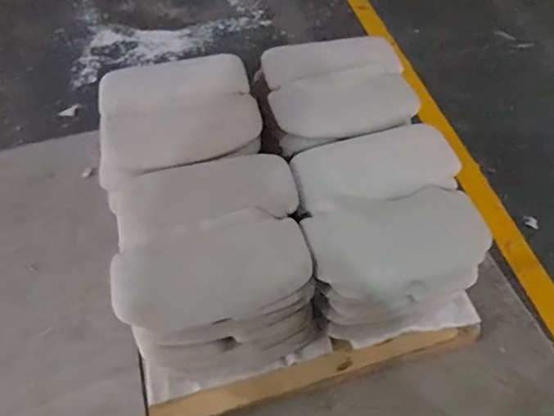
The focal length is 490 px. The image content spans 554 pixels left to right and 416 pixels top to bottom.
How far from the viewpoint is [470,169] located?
5.802 ft

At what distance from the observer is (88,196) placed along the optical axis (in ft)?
6.205

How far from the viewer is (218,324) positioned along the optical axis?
111.7cm

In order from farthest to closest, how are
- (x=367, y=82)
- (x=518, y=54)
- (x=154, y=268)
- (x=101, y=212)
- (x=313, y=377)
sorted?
(x=518, y=54) → (x=101, y=212) → (x=367, y=82) → (x=313, y=377) → (x=154, y=268)

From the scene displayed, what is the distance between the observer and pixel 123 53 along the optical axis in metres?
2.475

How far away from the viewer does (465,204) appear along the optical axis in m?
1.260

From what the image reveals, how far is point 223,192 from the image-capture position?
4.091ft

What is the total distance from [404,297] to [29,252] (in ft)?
4.086

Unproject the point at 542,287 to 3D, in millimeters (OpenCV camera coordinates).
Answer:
(871, 262, 1607)

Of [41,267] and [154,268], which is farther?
[41,267]

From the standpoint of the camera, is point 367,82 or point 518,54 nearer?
point 367,82

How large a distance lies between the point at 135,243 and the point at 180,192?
0.171m

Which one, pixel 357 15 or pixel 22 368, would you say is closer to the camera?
pixel 22 368

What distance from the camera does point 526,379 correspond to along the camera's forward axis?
1500 millimetres

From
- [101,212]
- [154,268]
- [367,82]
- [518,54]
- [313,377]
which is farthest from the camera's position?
[518,54]

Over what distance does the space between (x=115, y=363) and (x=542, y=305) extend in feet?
4.436

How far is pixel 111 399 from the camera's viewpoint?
1389 mm

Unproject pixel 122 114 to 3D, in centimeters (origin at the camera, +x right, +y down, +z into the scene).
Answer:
(-46.8, -28.3, 148.0)

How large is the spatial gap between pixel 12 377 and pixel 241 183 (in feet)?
3.111

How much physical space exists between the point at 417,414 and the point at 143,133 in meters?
1.145

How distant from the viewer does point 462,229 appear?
1.214m

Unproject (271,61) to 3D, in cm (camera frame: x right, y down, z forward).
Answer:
(-1.9, -47.6, 159.6)

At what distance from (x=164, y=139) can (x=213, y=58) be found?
0.981 ft
